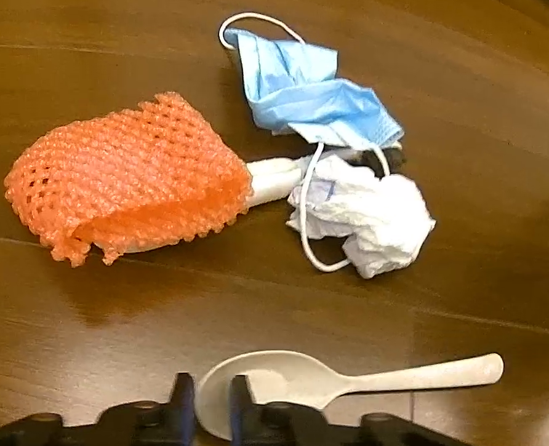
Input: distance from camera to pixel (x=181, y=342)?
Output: 6.9 inches
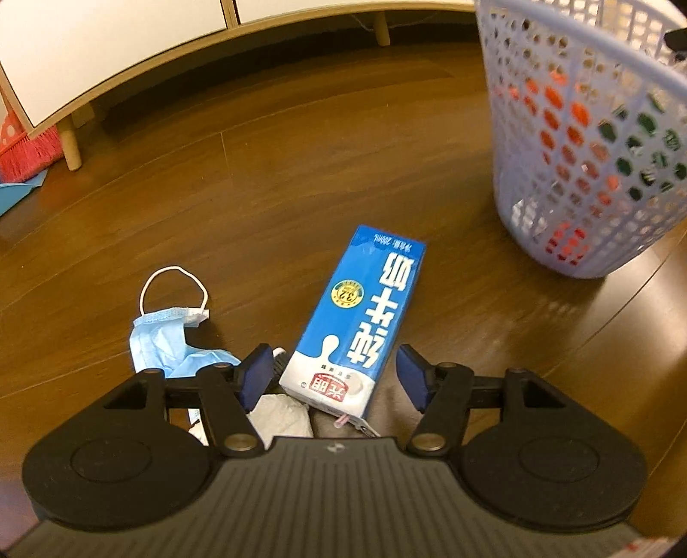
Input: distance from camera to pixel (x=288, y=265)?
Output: 9.9 inches
